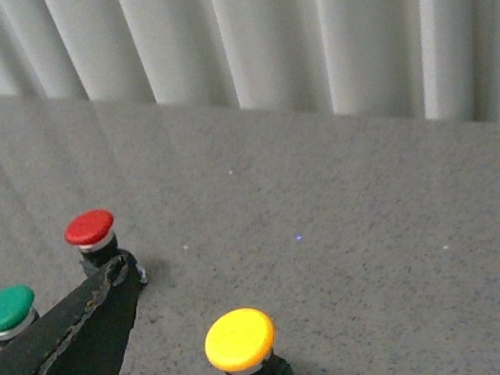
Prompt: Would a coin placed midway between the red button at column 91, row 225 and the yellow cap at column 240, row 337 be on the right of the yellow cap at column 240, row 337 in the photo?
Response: no

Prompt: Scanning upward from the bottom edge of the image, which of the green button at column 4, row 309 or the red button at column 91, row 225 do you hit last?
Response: the red button

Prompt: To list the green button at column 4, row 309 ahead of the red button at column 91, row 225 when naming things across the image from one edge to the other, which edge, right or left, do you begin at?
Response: left

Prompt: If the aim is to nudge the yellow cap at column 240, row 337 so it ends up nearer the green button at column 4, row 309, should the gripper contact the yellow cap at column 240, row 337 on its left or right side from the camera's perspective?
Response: right

